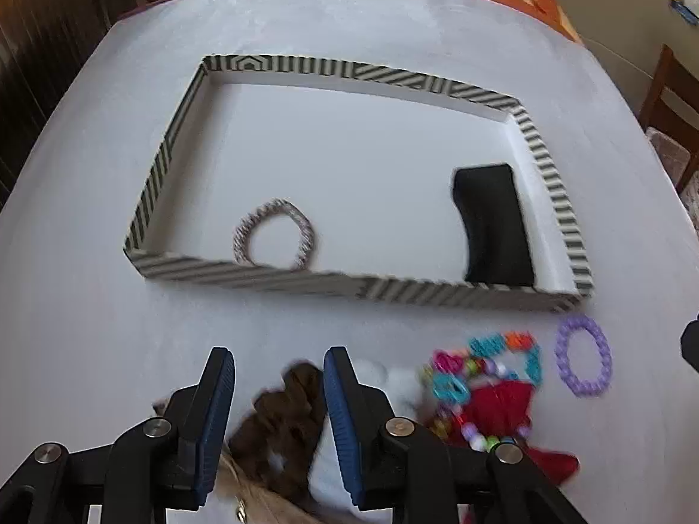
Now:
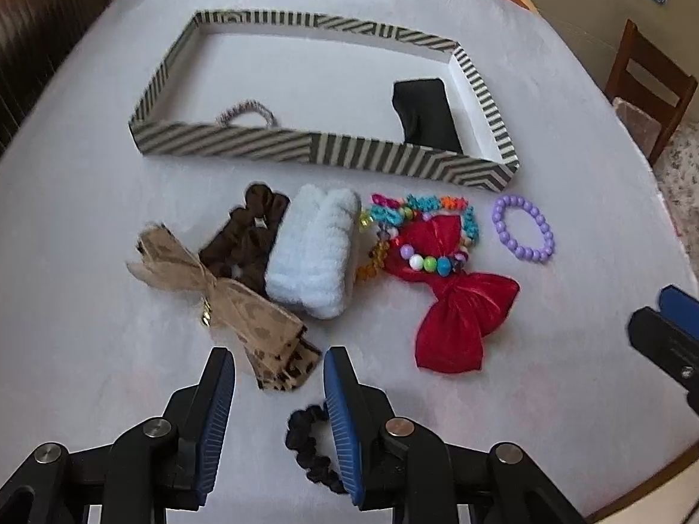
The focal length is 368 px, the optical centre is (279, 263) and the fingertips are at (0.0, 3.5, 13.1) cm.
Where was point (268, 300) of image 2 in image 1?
[313, 513]
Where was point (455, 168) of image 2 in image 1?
[526, 301]
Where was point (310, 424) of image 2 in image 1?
out of view
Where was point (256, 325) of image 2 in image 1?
out of view
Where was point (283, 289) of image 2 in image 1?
[330, 499]
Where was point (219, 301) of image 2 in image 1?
[257, 509]
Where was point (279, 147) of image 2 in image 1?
[321, 286]
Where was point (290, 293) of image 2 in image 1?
[338, 500]
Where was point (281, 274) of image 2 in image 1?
[328, 484]
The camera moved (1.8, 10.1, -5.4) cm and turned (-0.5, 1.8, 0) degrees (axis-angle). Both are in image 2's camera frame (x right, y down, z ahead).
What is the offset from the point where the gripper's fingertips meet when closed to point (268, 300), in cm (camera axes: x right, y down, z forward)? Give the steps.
Same point in image 1: (313, 513)
Lens distortion: too large to triangulate
Estimated depth ≈ 22.2 cm
Right of the camera = (x − centre x) × depth / focal length = (268 − 279) × 22.2 / 368 = -0.7 cm
Down from the camera = (y − centre y) × depth / focal length = (300 − 263) × 22.2 / 368 = 2.2 cm
From the fingertips = (right, down, depth) − fingertips = (-0.7, 2.2, 22.2) − (0.0, 3.5, 13.1) = (-0.7, -1.3, 9.1) cm
Is that point where the fingertips would close? no
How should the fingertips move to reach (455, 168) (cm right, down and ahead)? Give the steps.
Same point in image 1: (526, 301)
Lens distortion: too large to triangulate
Estimated depth ≈ 26.9 cm
Right of the camera ≈ 14.4 cm
Down from the camera ≈ -7.7 cm
From the fingertips = (right, down, depth) − fingertips = (14.4, -7.7, 26.9) − (0.0, 3.5, 13.1) = (14.4, -11.2, 13.8) cm
Is that point where the fingertips would close? no
